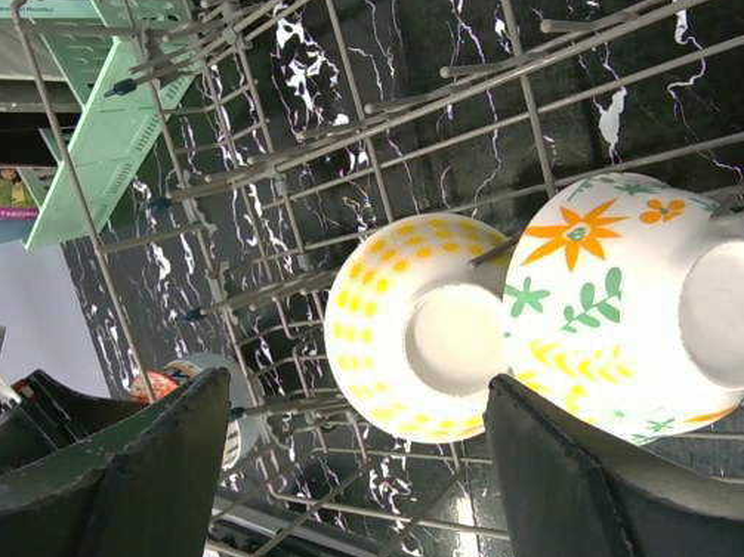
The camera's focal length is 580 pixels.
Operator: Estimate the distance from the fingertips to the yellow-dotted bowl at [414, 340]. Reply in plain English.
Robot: Estimated at 4.5 inches.
